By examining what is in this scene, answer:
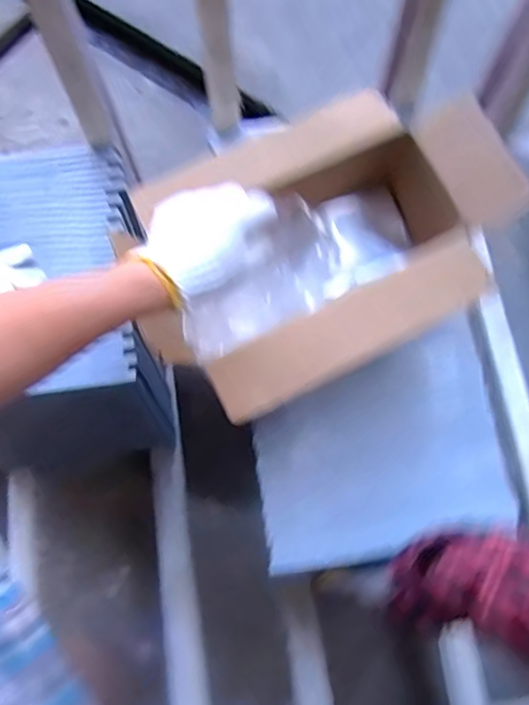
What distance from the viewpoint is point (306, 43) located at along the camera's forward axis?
1.607 m

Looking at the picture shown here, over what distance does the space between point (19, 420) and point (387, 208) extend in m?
0.725

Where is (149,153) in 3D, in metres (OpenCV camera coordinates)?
(-0.291, -0.506, 1.429)

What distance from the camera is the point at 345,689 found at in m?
1.029

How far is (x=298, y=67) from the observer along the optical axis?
5.376 feet

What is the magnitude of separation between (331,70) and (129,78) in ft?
2.098

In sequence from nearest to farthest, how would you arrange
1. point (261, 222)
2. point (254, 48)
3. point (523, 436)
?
point (261, 222), point (523, 436), point (254, 48)

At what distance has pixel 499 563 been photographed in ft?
1.620

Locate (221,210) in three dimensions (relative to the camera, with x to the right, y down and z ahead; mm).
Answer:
(-36, -121, 477)

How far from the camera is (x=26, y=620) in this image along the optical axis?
0.574 metres

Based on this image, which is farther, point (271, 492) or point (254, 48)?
point (254, 48)

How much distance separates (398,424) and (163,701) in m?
0.711

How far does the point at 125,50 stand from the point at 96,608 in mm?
1453

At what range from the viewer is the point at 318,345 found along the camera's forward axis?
0.565m

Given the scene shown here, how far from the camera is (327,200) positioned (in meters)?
0.742

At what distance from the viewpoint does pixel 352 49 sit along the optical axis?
1.640 meters

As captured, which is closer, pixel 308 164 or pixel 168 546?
pixel 308 164

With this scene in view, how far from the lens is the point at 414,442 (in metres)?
0.721

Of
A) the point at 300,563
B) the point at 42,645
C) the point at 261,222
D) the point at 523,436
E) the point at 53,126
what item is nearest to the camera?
the point at 261,222

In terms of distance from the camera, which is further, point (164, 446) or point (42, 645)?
point (164, 446)

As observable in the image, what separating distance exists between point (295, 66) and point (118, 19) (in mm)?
539

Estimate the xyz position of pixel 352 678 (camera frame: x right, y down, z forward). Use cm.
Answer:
(16.0, 59.2, 103.1)

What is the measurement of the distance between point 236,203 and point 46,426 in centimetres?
72.3
